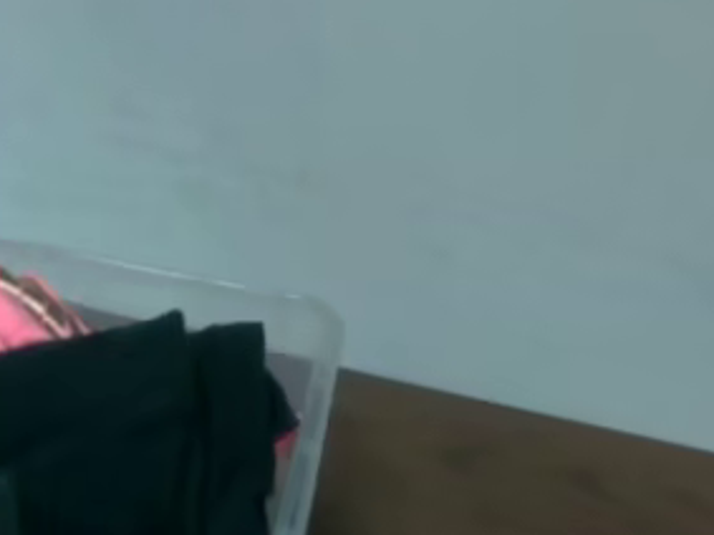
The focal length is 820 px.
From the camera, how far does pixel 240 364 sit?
33.3cm

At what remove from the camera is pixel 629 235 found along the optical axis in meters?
0.574

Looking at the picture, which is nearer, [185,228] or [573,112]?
[573,112]

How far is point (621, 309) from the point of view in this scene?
0.591m

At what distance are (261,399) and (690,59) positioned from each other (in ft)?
1.253

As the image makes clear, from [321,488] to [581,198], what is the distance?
0.877 feet

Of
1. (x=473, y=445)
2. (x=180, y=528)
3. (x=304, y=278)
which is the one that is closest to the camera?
(x=180, y=528)

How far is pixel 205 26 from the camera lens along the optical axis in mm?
581

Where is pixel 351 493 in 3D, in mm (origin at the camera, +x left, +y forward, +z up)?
(2, 499, -138)

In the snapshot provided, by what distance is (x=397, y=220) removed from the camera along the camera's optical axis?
0.601 m

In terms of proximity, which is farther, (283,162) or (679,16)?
(283,162)

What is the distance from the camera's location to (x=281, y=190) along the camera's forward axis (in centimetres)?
60.9

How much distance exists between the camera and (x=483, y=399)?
634 millimetres

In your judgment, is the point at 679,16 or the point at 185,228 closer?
the point at 679,16

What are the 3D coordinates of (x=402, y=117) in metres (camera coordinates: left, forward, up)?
(-0.033, 0.577, 0.105)

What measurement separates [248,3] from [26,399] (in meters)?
0.357

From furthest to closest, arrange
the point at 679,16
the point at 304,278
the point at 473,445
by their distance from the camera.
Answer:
the point at 304,278 > the point at 473,445 > the point at 679,16

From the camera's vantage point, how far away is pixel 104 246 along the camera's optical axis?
25.50 inches

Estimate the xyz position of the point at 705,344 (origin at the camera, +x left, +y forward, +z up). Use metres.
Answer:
(-0.257, 0.588, -0.057)

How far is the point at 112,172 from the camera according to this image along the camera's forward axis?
0.628 m

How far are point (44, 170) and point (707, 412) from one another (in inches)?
21.15

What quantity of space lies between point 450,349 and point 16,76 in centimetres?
38.1

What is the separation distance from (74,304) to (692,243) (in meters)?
0.409
